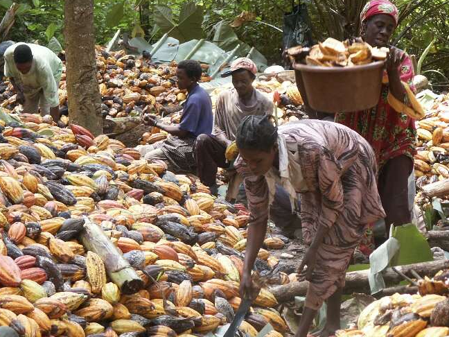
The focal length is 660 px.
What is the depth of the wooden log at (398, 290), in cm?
319.3
